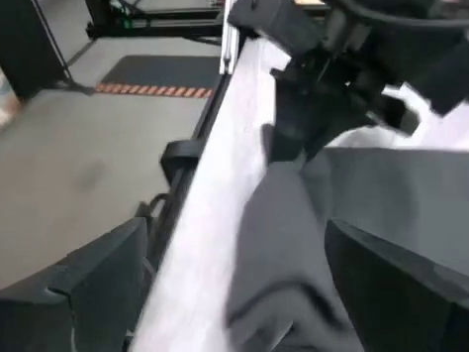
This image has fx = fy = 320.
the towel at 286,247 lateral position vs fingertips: right 47 millimetres
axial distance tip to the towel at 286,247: 105 millimetres
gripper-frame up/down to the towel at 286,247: down 75 millimetres
